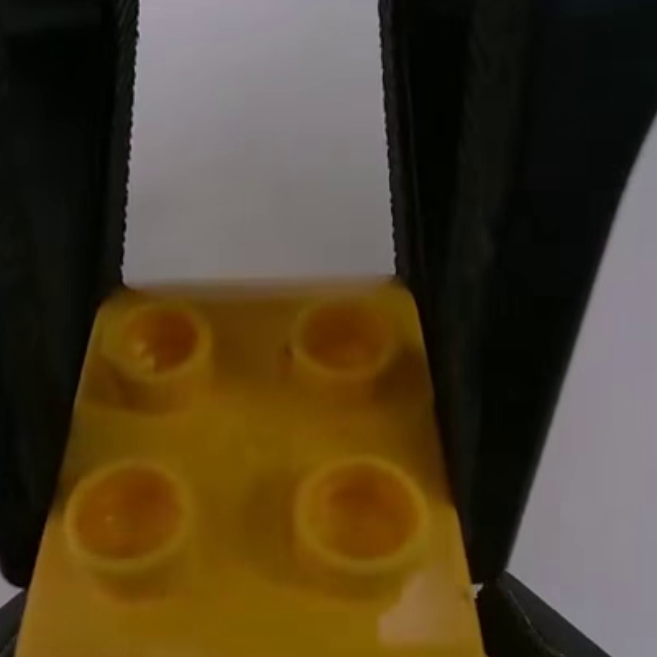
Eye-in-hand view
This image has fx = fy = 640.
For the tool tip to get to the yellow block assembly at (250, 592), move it 0.1 cm left, 3.5 cm up and 3.2 cm back.
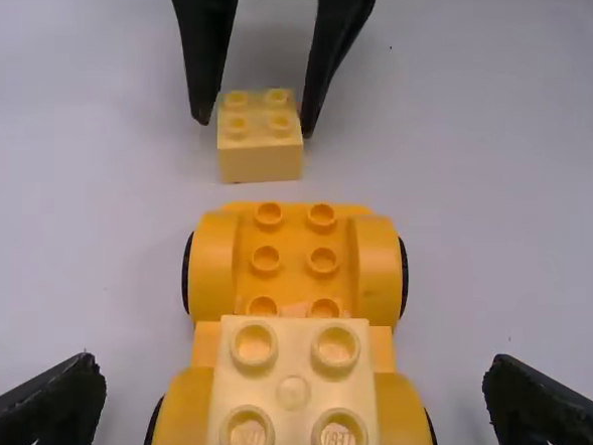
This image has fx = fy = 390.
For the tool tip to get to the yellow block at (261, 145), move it 1.1 cm left, 3.8 cm up and 7.6 cm forward.
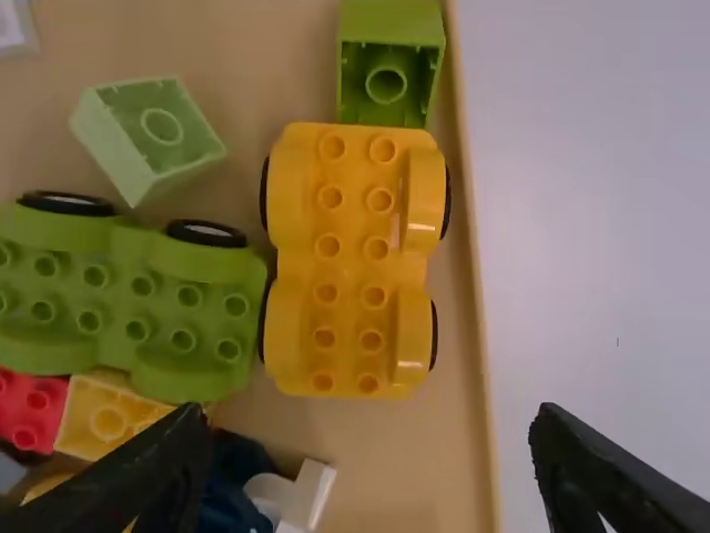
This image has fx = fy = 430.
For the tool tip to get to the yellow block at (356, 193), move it 0.3 cm left, 3.3 cm up and 6.9 cm forward.
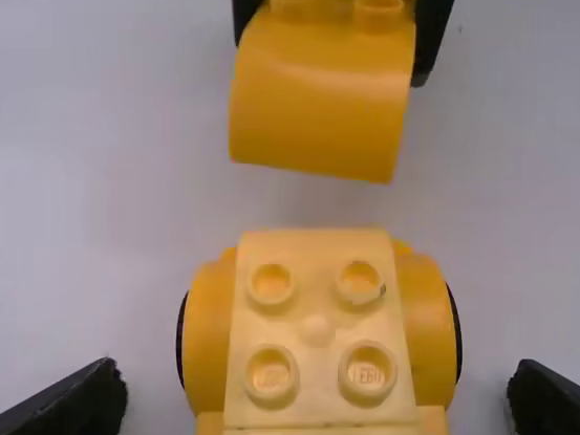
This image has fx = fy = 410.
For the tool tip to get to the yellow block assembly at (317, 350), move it 0.1 cm right, 2.3 cm up and 1.4 cm back.
